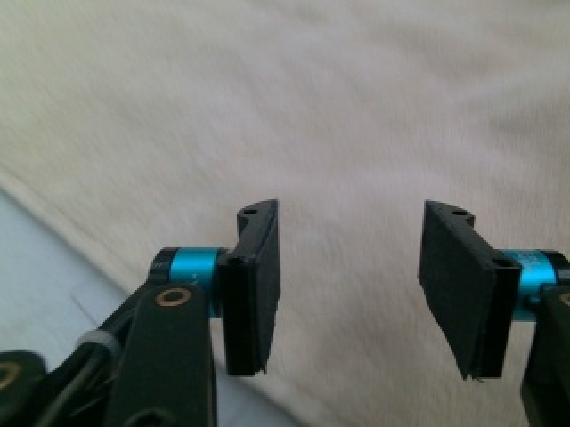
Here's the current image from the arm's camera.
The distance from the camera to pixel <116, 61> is 210 millimetres.
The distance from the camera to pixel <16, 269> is 146 millimetres.
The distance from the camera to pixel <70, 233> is 154 millimetres.
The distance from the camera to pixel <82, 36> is 222 millimetres.
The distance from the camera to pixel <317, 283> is 142 millimetres.
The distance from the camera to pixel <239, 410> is 121 millimetres.
